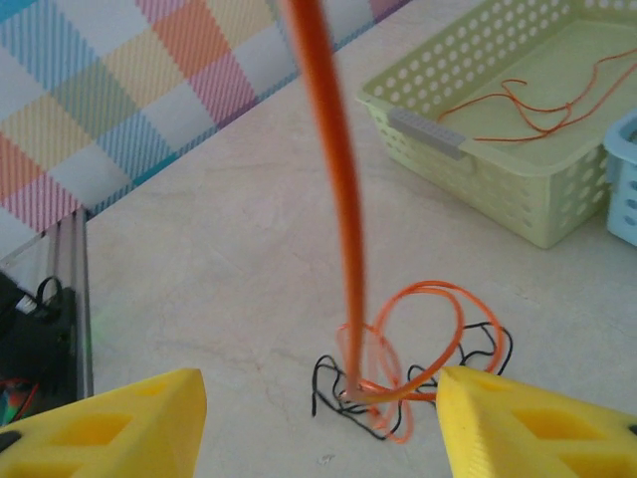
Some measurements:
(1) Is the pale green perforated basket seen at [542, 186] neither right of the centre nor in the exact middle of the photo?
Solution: no
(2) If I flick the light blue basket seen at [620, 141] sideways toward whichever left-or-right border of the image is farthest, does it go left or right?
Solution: left
